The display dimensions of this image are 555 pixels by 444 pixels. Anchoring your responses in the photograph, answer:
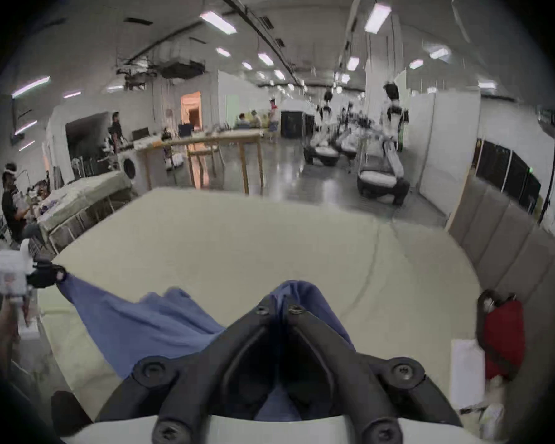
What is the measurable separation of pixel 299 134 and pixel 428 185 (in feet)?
20.878

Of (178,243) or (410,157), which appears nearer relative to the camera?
(178,243)

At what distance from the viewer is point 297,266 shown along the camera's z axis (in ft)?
1.741

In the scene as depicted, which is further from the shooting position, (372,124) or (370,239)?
(372,124)

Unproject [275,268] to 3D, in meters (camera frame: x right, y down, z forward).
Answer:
(-0.007, 0.141, 0.522)

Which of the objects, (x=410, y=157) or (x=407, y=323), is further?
(x=410, y=157)

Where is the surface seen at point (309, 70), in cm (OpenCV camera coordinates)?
(138.9, -664.8, 579.5)

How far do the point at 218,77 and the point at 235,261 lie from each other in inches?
289.53

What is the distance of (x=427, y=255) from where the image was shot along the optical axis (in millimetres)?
540

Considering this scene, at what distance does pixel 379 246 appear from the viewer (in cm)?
60.9

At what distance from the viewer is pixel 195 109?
19.092ft

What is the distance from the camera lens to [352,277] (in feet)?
1.590

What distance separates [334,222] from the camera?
757mm

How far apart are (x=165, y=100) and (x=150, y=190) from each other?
6.109m

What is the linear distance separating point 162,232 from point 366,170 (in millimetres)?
2310

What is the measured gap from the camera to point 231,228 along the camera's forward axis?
706 millimetres

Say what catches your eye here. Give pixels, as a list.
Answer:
- padded headboard (504,244)

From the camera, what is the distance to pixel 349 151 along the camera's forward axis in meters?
3.986
